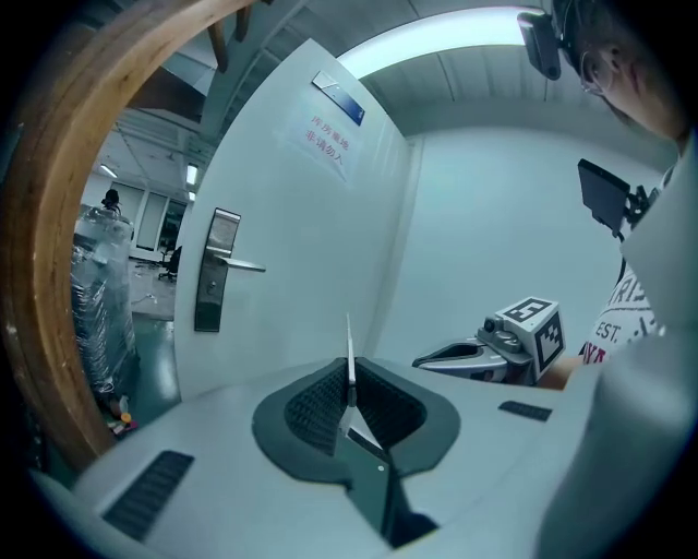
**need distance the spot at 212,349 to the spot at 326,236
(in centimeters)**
About 54.9 centimeters apart.

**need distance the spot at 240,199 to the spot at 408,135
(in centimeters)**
About 124.2 centimeters apart.

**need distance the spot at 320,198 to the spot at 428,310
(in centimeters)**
About 74.5 centimeters apart.

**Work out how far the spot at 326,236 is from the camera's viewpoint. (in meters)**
0.620 meters, roughly.

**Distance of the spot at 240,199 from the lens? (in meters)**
It's 0.385 meters away.

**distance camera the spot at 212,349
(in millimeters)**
Looks like 385 millimeters.

